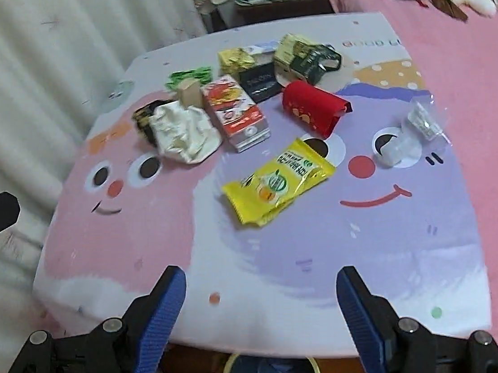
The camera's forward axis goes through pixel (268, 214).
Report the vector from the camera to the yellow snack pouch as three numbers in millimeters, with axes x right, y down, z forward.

[20, -12, 308]

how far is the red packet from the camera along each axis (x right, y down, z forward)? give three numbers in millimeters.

[65, -110, 335]

